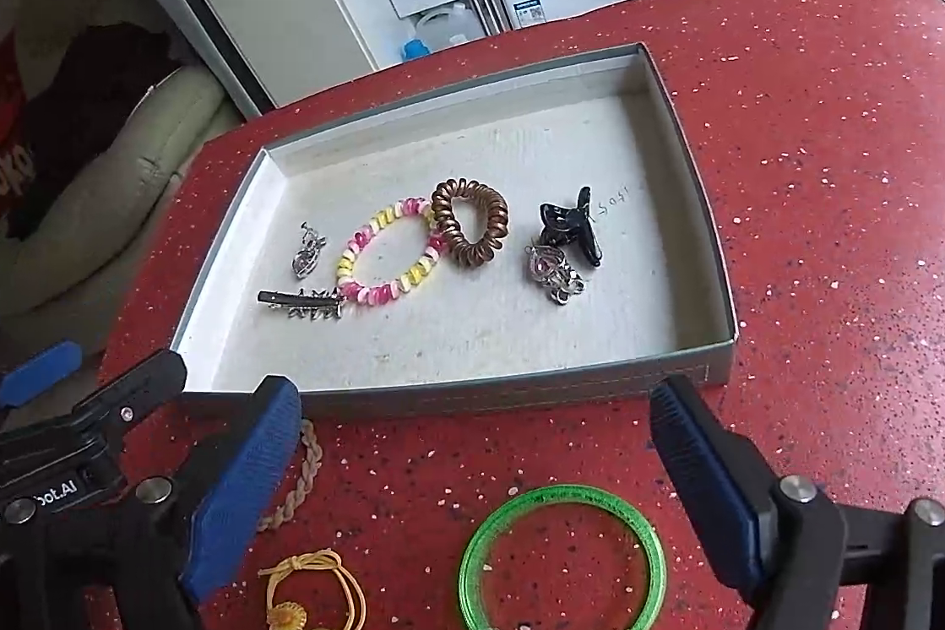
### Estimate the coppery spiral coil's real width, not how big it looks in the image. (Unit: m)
I'd put it at 0.04 meters.

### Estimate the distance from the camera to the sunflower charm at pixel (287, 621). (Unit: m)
Approximately 0.17 meters.

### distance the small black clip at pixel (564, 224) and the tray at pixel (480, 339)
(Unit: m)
Looks like 0.07 meters.

